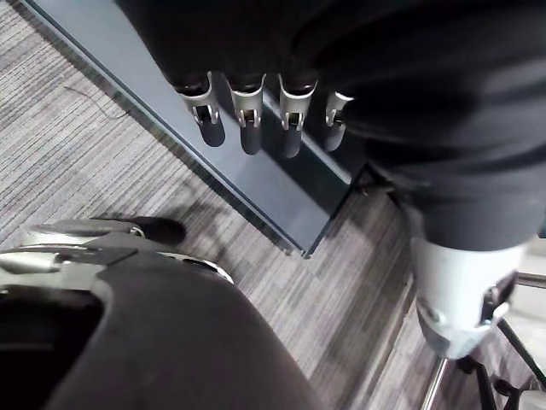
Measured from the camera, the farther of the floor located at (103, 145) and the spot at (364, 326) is the spot at (364, 326).
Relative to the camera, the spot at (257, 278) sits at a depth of 65 cm.
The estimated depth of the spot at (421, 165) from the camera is 7 cm.
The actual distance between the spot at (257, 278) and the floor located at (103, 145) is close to 44 cm.
